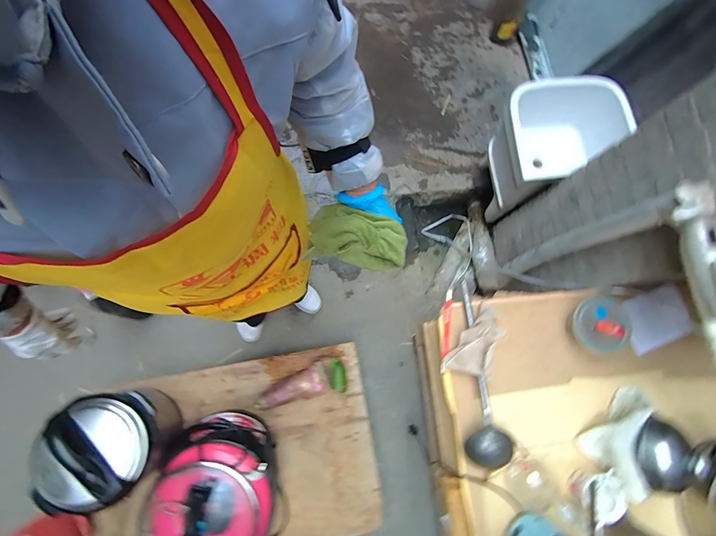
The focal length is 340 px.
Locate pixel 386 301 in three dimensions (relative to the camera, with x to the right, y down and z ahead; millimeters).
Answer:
(120, 145, 1454)

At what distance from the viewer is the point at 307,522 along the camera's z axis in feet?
3.68

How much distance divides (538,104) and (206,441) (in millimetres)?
1614

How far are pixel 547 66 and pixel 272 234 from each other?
6.030 ft

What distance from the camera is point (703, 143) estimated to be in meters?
0.71

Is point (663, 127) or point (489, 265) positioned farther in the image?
point (489, 265)

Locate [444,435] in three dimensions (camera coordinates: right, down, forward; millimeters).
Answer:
(280, 542, 1101)

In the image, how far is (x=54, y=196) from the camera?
0.662 feet

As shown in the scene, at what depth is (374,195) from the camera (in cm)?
49.6

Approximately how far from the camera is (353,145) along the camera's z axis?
45.3 cm

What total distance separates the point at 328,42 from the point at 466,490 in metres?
1.01

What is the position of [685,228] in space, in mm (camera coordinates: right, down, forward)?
(661, -79, 687)

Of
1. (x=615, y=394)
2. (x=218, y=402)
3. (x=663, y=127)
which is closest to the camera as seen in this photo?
(x=663, y=127)

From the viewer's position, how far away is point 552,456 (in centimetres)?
90.8

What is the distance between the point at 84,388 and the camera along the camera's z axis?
4.384 ft

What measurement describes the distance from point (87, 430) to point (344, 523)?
2.687 feet

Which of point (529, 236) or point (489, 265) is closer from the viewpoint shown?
point (529, 236)

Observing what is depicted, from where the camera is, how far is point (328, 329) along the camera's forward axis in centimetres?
143.4

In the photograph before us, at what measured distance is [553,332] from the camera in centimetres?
94.9

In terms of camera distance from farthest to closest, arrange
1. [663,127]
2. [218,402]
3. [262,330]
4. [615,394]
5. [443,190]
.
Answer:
[443,190], [262,330], [218,402], [615,394], [663,127]

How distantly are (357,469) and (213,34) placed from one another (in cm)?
127.4

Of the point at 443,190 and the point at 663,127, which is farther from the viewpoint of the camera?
the point at 443,190

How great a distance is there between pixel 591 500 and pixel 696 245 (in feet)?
2.12
